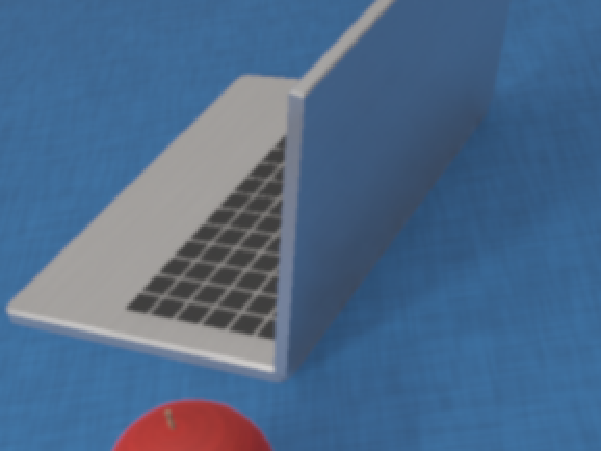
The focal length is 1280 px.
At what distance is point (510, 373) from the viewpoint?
0.69 metres

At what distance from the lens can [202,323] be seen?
0.76 meters

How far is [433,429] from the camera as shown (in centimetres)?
66.5

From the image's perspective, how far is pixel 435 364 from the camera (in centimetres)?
70.7

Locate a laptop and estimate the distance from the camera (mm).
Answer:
(344, 169), 673 mm

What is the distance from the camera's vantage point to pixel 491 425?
660 mm

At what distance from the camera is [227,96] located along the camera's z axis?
3.249 feet

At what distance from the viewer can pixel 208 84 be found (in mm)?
1041
